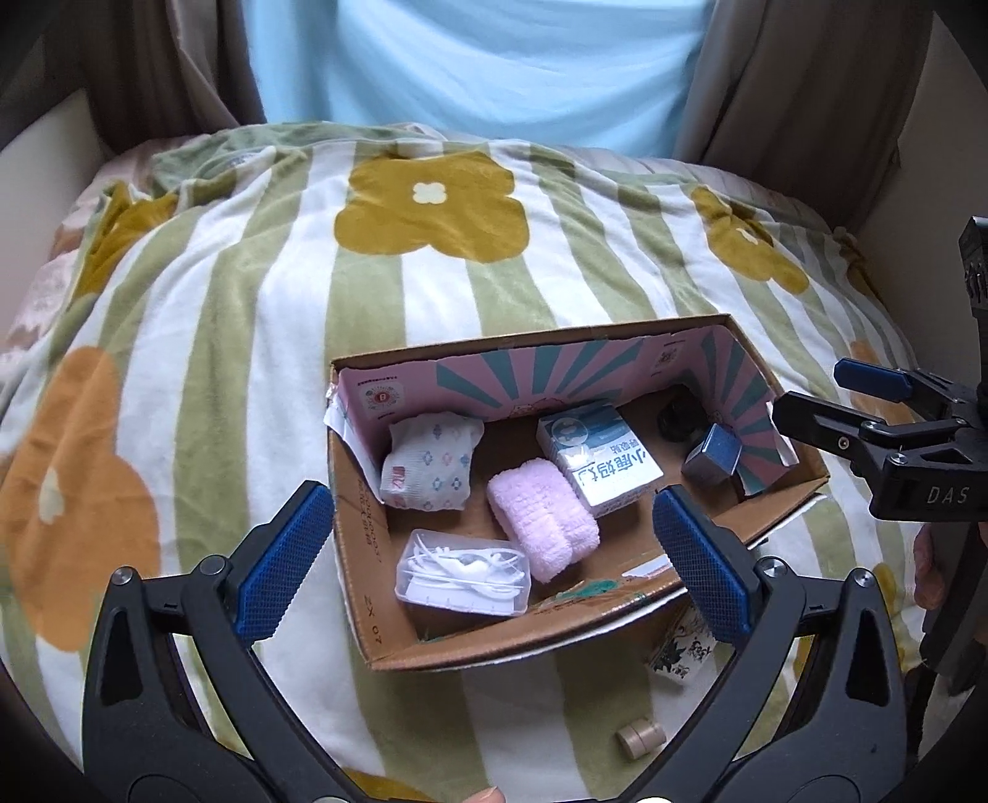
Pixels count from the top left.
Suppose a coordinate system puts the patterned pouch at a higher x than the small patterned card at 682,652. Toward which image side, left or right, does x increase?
left
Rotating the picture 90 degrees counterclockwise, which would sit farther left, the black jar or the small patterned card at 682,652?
the black jar
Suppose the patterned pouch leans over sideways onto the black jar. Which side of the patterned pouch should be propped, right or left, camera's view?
right
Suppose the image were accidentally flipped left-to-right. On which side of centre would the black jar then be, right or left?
left
